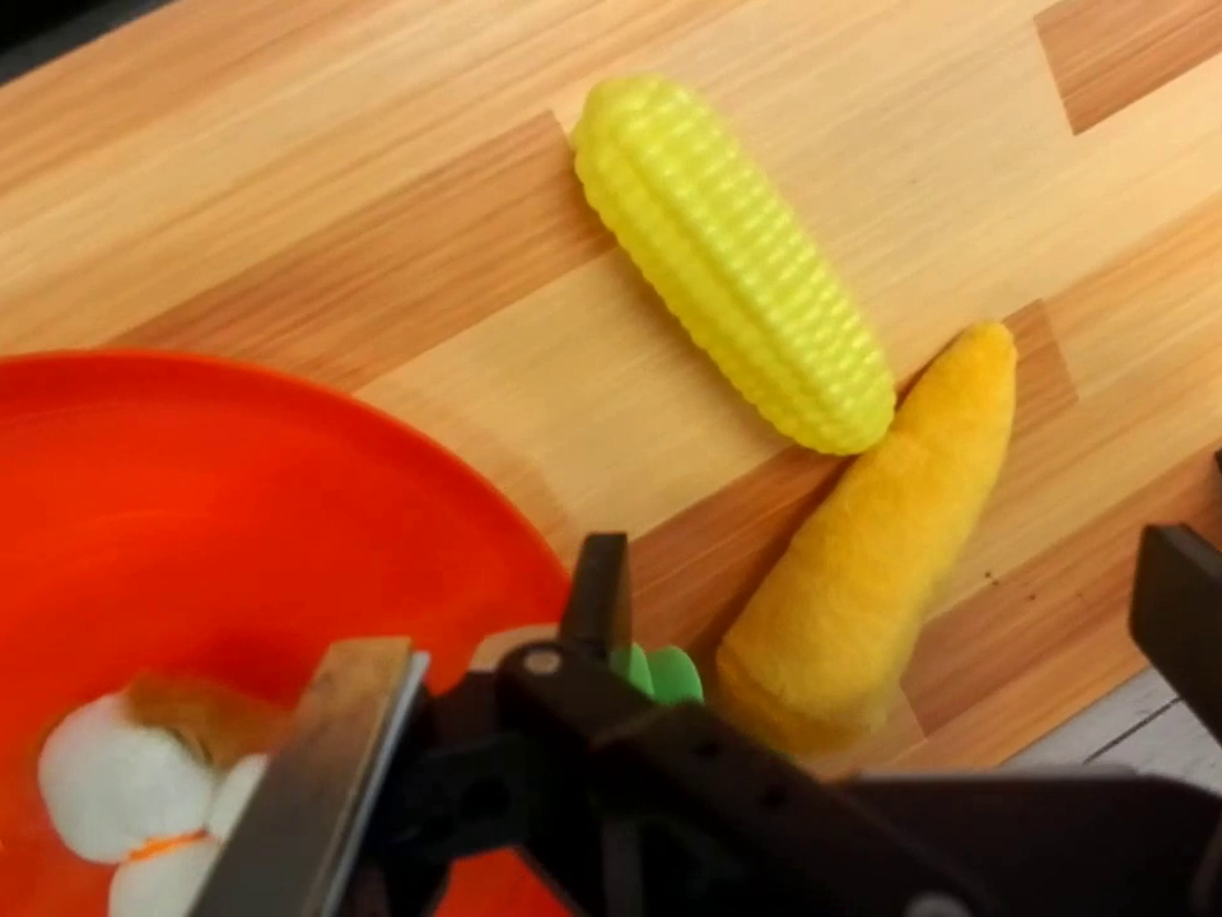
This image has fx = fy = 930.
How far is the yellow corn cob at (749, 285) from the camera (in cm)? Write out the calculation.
Actual size: about 9.0 cm
Edge pixels: (598, 85), (871, 445)
Size in the image = sqrt((871 - 598)^2 + (445 - 85)^2) = 452 px
Distance = focal length * actual size / size in the image = 930 * 9.0 / 452 = 18.5 cm
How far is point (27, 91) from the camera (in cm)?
17.6
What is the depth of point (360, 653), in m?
0.110
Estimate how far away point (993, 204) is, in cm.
21.8
